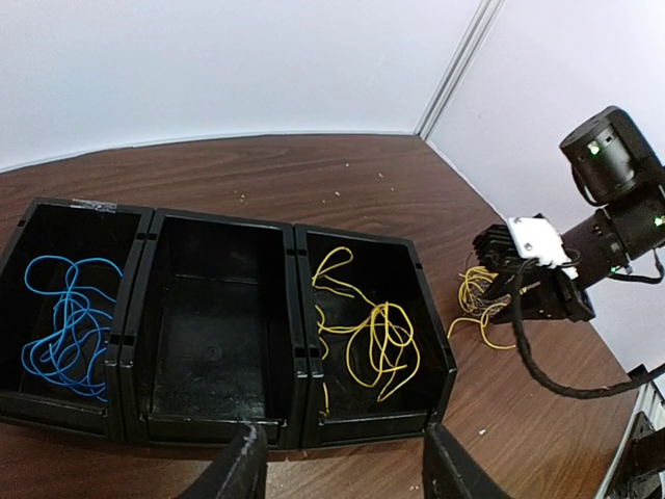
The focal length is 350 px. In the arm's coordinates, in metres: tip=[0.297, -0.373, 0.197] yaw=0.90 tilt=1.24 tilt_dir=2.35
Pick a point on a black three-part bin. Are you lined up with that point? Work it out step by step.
Black three-part bin: pixel (213, 345)
Where the gripper would land if lowered straight down: (263, 497)
Gap right in the picture ≈ -0.059 m
Gap up in the picture ≈ 0.121 m
Picture right, in the arm's axes = (cos(yaw), sin(yaw)) = (cos(0.90), sin(0.90)) = (0.622, 0.783)
Picture up, in the arm's axes = (-sin(yaw), cos(yaw)) = (-0.783, 0.622)
Move = gap right × picture right + gap up × picture up = -0.059 × (0.622, 0.783) + 0.121 × (-0.783, 0.622) = (-0.131, 0.029) m
Goal = tip + move = (0.297, -0.373) + (-0.131, 0.029) = (0.166, -0.344) m
Distance to move = √((-0.131)² + 0.029²) = 0.134 m
Lined up (within 0.02 m)? 0.134 ≥ 0.02, so no
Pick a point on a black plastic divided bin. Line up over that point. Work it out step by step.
Black plastic divided bin: pixel (387, 270)
Where the gripper would land if lowered straight down: (263, 497)
Gap right in the picture ≈ 0.090 m
Gap up in the picture ≈ 0.216 m
Picture right, in the arm's axes = (cos(yaw), sin(yaw)) = (cos(0.90), sin(0.90)) = (0.622, 0.783)
Picture up, in the arm's axes = (-sin(yaw), cos(yaw)) = (-0.783, 0.622)
Move = gap right × picture right + gap up × picture up = 0.090 × (0.622, 0.783) + 0.216 × (-0.783, 0.622) = (-0.113, 0.205) m
Goal = tip + move = (0.297, -0.373) + (-0.113, 0.205) = (0.184, -0.168) m
Distance to move = √((-0.113)² + 0.205²) = 0.234 m
Lined up to begin with (within 0.02 m)? 0.234 ≥ 0.02, so no
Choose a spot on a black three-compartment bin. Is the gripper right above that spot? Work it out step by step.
Black three-compartment bin: pixel (73, 231)
Where the gripper would land if lowered straight down: (263, 497)
Gap right in the picture ≈ -0.207 m
Gap up in the picture ≈ 0.160 m
Picture right, in the arm's axes = (cos(yaw), sin(yaw)) = (cos(0.90), sin(0.90)) = (0.622, 0.783)
Picture up, in the arm's axes = (-sin(yaw), cos(yaw)) = (-0.783, 0.622)
Move = gap right × picture right + gap up × picture up = -0.207 × (0.622, 0.783) + 0.160 × (-0.783, 0.622) = (-0.254, -0.063) m
Goal = tip + move = (0.297, -0.373) + (-0.254, -0.063) = (0.043, -0.436) m
Distance to move = √((-0.254)² + (-0.063)²) = 0.262 m
Lined up (within 0.02 m)? 0.262 ≥ 0.02, so no
